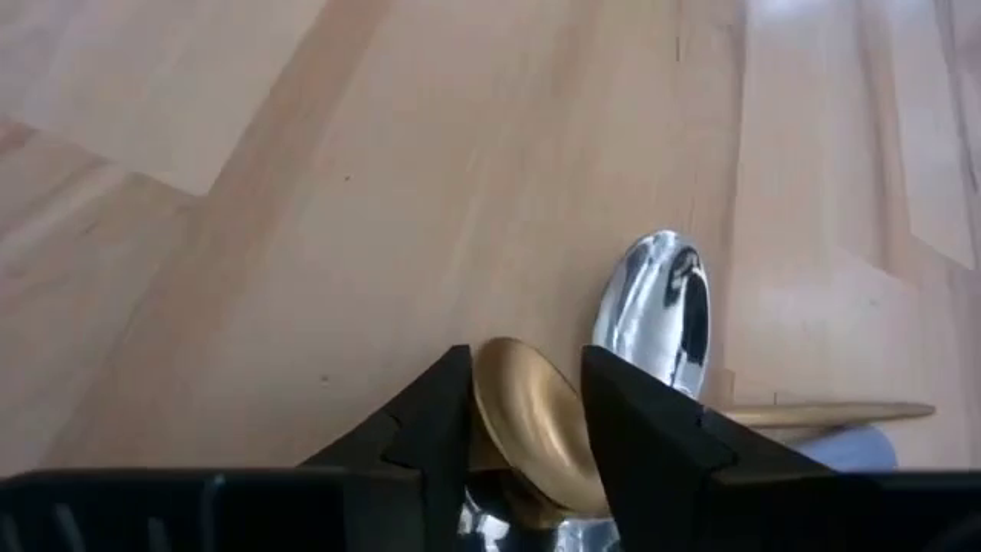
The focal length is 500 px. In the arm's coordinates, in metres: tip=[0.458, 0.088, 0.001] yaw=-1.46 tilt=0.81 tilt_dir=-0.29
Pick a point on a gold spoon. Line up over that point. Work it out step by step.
Gold spoon: pixel (528, 414)
Where the gripper would land: (535, 362)
Offset right in the picture ≈ -0.009 m
Offset up in the picture ≈ -0.013 m
Picture right, in the arm's axes = (cos(yaw), sin(yaw)) = (cos(-1.46), sin(-1.46)) = (0.111, -0.994)
Picture up, in the arm's axes = (-sin(yaw), cos(yaw)) = (0.994, 0.111)
Move = offset right × picture right + offset up × picture up = -0.009 × (0.111, -0.994) + (-0.013) × (0.994, 0.111) = (-0.014, 0.008) m
Target = tip + move = (0.458, 0.088) + (-0.014, 0.008) = (0.444, 0.096) m
Distance to move = √((-0.014)² + 0.008²) = 0.016 m
Lined up before the move (within 0.02 m)? 0.016 < 0.02, so yes
